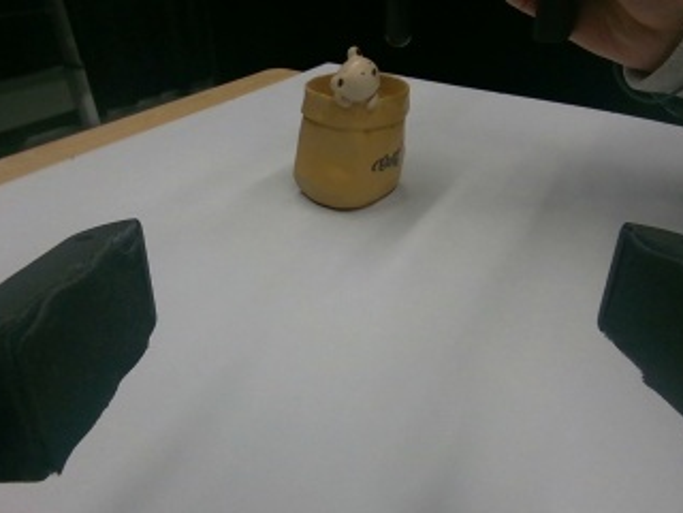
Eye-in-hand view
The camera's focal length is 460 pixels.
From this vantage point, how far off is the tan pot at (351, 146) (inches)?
12.2 in.

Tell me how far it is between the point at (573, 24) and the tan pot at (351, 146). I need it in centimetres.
16.3 cm.

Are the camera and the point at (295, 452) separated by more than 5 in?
Yes.

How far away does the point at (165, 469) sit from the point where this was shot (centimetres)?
17.7 cm.

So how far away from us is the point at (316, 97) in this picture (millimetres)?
302 mm.

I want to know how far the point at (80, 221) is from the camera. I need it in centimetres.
31.9 cm.

